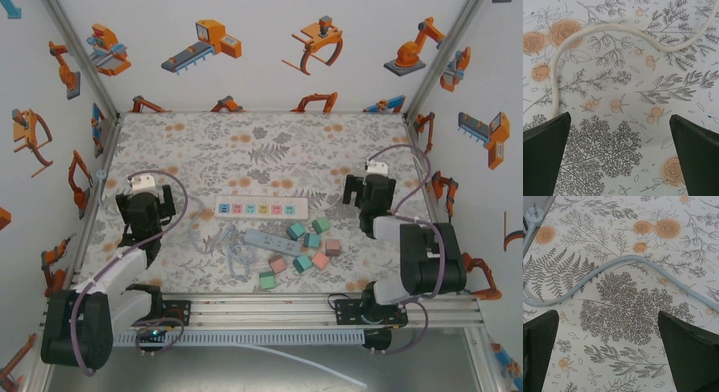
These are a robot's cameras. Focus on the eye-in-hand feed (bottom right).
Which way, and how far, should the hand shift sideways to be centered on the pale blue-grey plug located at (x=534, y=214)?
Roughly 14.7 cm left.

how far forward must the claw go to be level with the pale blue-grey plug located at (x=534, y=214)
24.0 cm or so.

